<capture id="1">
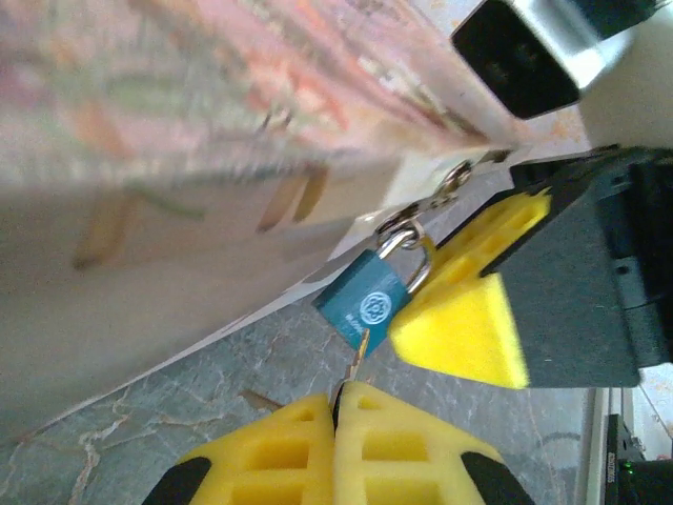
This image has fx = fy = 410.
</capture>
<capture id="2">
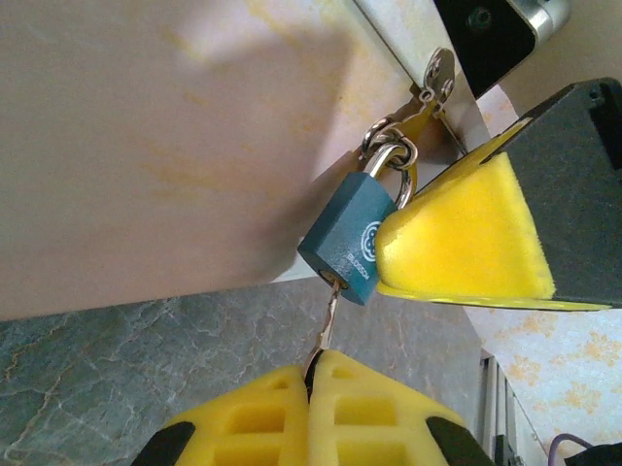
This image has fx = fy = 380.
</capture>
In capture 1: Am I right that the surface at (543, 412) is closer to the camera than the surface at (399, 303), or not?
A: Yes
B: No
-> B
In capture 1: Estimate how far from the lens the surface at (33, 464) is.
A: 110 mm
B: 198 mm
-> A
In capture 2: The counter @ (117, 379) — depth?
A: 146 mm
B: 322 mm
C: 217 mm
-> A
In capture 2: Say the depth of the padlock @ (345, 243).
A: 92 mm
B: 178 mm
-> A
